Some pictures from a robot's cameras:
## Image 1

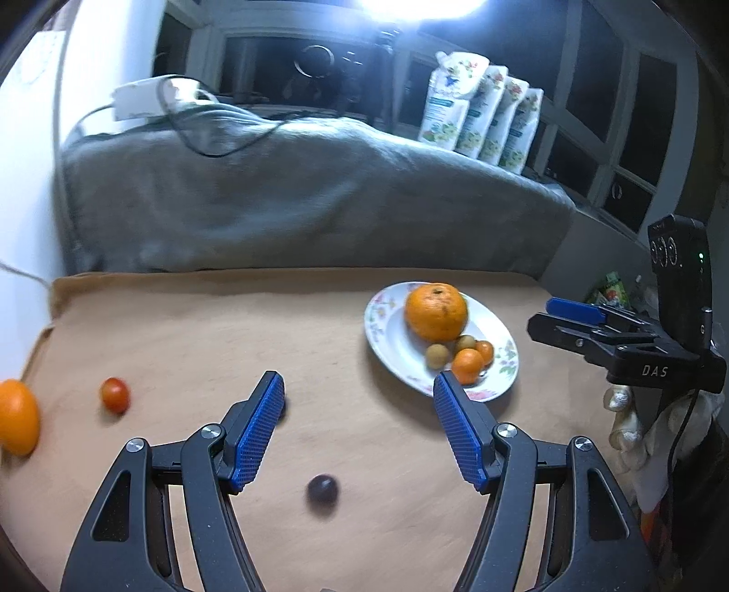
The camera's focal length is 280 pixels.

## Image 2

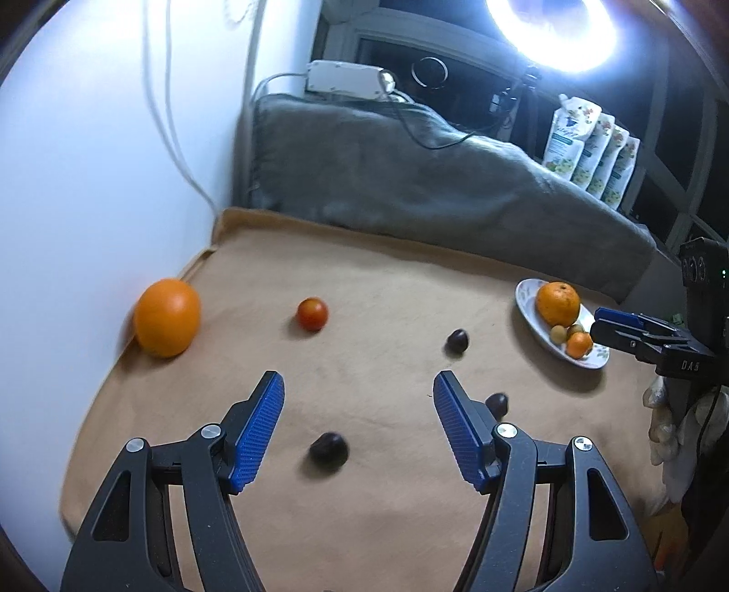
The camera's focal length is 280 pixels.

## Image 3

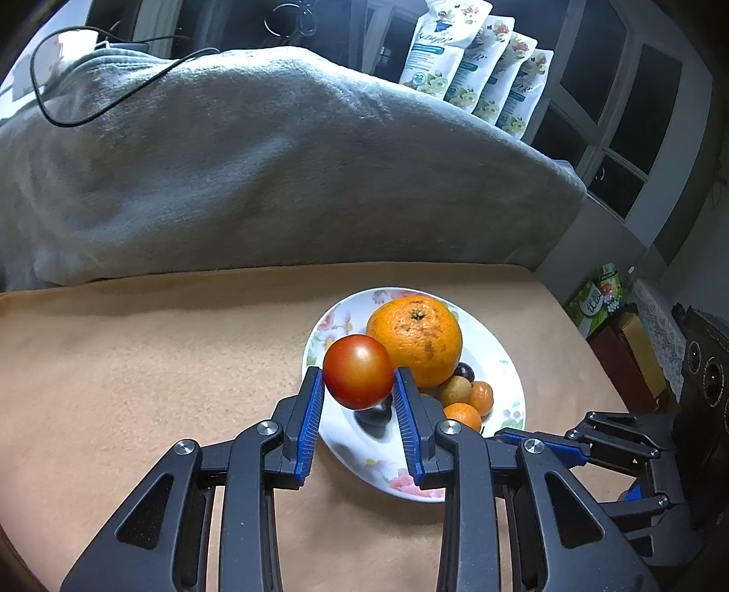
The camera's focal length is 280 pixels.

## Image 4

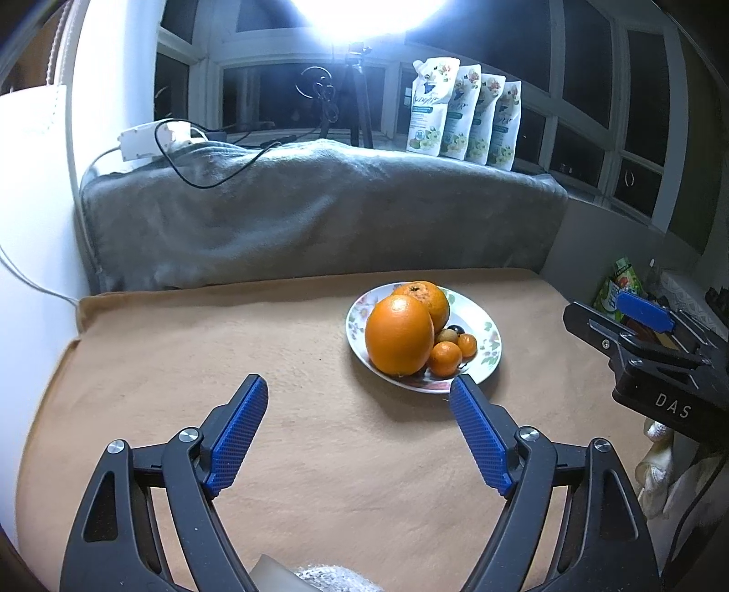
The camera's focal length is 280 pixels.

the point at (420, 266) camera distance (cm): 43.1
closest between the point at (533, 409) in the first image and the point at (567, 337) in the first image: point at (567, 337) in the first image
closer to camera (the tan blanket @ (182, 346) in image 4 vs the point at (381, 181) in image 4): tan blanket @ (182, 346) in image 4
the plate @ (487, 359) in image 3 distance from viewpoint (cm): 23.0
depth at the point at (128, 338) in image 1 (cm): 22.6
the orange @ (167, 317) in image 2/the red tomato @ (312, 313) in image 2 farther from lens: red tomato
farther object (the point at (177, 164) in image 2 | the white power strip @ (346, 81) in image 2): white power strip @ (346, 81) in image 2
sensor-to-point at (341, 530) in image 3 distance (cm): 12.8
